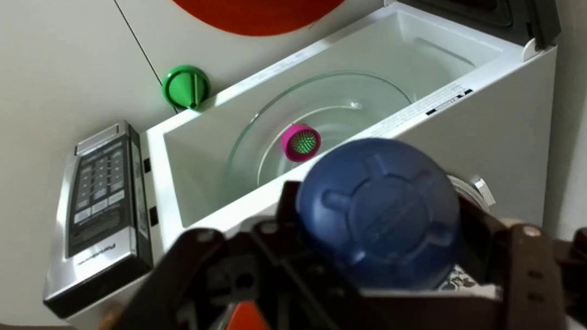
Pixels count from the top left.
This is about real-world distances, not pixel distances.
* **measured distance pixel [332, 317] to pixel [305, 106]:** 21.3 inches
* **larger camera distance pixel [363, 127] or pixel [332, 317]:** pixel [363, 127]
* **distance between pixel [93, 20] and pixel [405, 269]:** 20.7 inches
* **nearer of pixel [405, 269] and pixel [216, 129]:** pixel [405, 269]
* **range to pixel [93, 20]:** 20.0 inches
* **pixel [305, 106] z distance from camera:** 23.9 inches
